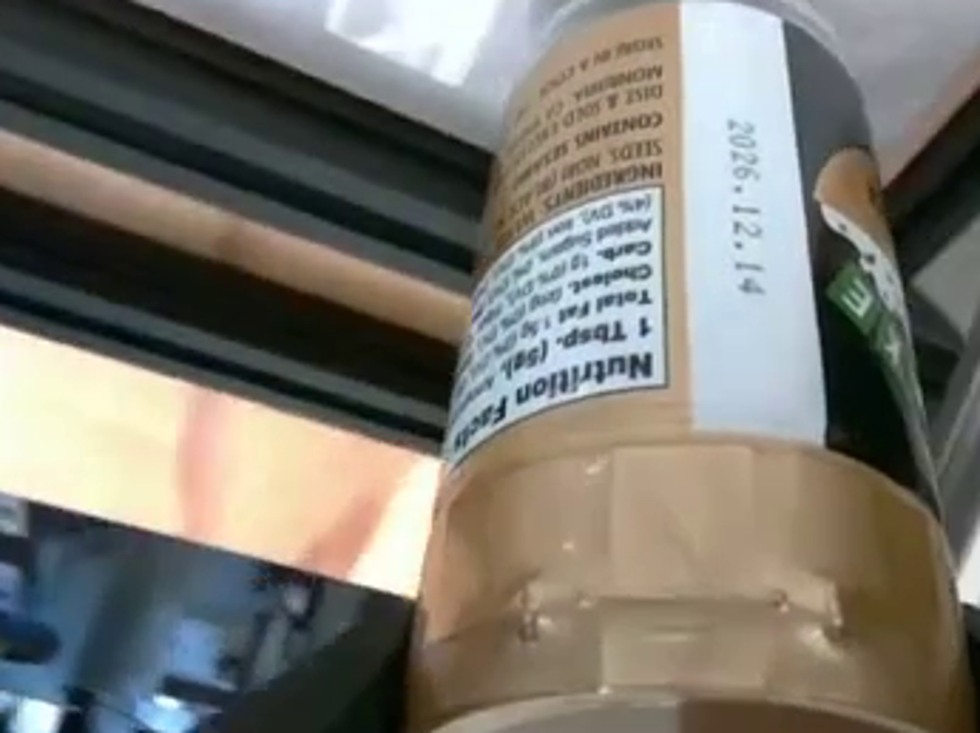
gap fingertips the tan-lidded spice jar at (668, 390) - 3.8 cm
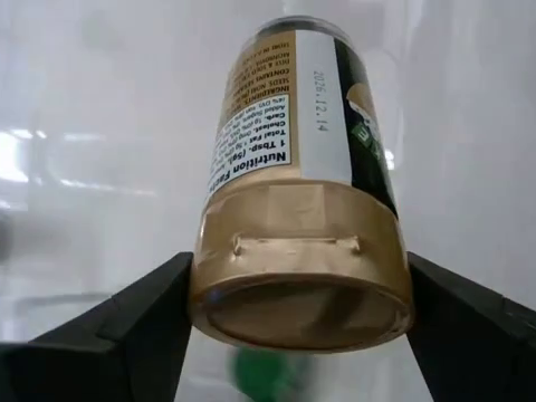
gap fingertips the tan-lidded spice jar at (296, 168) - 3.6 cm
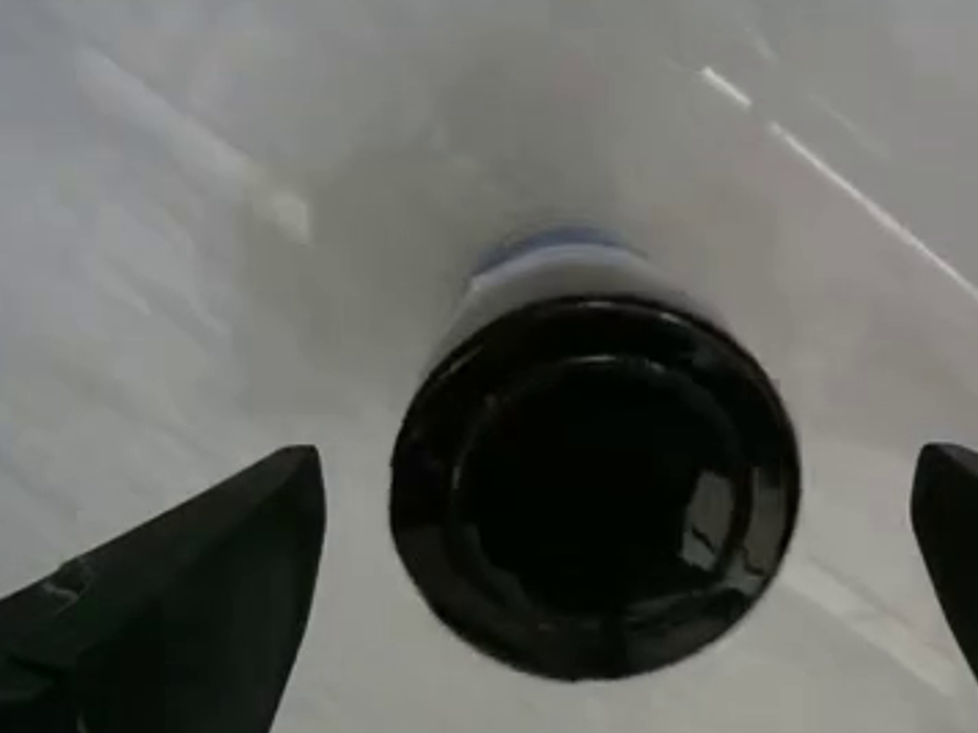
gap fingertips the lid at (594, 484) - 1.7 cm
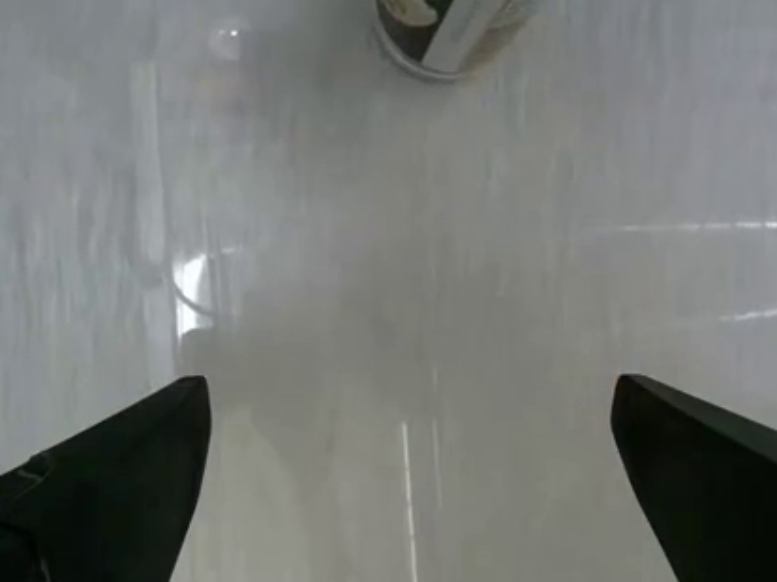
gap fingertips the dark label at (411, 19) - 15.6 cm
